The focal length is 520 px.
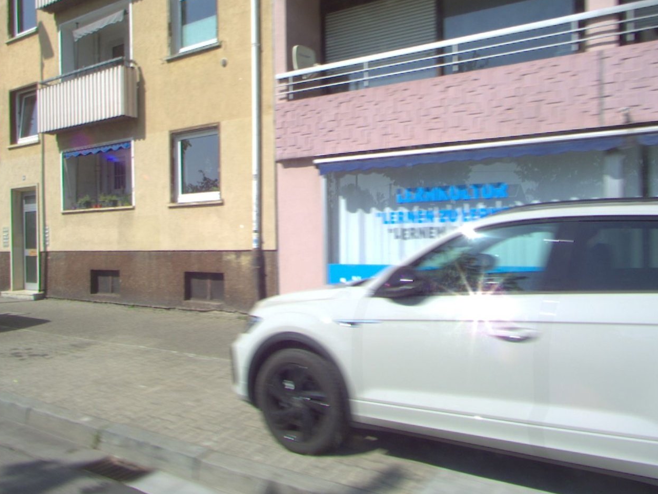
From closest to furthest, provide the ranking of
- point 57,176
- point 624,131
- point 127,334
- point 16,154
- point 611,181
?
point 624,131
point 611,181
point 127,334
point 57,176
point 16,154

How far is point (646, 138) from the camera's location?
19.9 ft

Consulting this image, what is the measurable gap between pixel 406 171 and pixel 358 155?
786mm

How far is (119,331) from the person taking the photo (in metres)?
7.94

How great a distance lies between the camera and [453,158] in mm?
7092

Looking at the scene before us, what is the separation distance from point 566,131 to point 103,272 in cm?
961

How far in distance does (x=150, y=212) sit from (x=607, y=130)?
8101mm

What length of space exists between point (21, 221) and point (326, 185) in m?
9.23

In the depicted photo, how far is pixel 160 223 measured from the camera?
10.2 metres

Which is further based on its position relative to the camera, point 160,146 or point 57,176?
point 57,176

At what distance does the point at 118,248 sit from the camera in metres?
10.9

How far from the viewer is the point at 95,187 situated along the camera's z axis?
1294cm

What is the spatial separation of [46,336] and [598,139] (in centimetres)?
797

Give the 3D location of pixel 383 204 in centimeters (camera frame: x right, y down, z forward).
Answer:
(86, -64, 813)

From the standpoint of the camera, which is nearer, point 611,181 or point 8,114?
point 611,181

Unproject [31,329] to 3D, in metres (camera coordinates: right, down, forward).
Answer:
(-4.76, 1.27, 8.13)

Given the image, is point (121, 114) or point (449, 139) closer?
point (449, 139)

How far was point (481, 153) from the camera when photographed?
696 cm

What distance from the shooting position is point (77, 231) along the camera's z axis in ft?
38.2

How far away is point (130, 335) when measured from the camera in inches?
300

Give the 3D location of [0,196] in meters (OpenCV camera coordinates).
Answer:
(-8.65, -1.28, 13.29)

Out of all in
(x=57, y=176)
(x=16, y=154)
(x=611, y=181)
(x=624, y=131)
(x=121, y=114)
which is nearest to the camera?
(x=624, y=131)

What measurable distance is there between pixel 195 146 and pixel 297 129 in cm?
399
